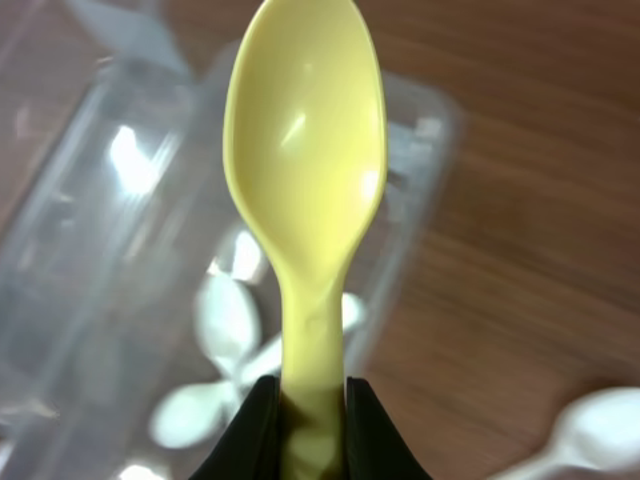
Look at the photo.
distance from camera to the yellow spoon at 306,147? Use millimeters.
Roughly 89 mm from the viewpoint.
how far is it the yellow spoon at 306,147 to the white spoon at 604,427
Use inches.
~10.4 in
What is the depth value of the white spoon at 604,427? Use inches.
The white spoon at 604,427 sits about 9.9 in away.
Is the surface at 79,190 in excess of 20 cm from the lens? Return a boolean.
true
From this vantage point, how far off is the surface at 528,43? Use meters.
Somewhere near 0.318 m.
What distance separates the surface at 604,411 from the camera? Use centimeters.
Roughly 25.3 cm from the viewpoint.
